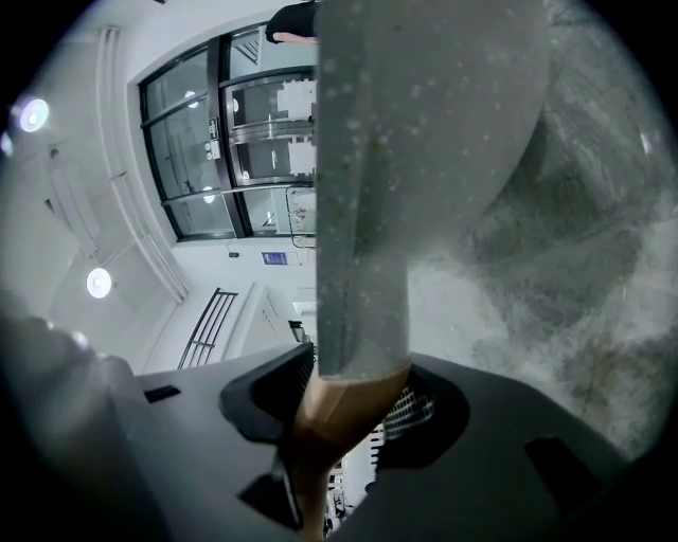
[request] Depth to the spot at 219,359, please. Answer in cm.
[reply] 197.5 cm
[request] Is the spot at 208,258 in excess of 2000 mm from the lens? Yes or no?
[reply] yes
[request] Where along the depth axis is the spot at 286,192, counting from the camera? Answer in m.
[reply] 2.251 m
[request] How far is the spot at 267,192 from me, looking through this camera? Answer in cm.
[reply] 231.1 cm
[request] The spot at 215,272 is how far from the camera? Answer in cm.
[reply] 293.9 cm
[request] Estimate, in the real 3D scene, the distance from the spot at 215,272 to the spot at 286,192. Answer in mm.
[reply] 2385 mm
